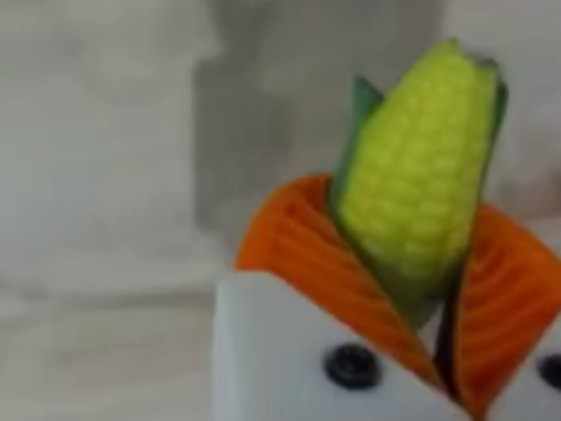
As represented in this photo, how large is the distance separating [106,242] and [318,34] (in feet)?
0.376

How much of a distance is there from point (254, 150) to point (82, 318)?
0.331 feet

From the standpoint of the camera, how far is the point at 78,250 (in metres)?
0.287

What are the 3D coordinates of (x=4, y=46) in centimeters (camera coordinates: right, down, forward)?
(-10.1, -6.0, 25.7)

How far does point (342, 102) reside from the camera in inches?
10.74

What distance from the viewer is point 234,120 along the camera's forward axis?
0.272m

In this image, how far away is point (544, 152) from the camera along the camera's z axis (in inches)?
11.22

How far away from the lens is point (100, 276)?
0.954ft

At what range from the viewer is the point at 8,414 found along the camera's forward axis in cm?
30.9

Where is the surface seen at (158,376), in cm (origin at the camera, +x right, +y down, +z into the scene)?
(-5.2, 7.1, 30.7)

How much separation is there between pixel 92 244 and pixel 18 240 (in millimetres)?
30

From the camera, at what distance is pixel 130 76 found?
26.4 cm

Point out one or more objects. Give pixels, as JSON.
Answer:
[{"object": "vegetable", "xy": [422, 160]}]

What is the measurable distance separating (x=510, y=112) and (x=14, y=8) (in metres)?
0.185

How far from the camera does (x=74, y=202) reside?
28.0 centimetres

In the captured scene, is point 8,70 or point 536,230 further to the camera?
point 536,230
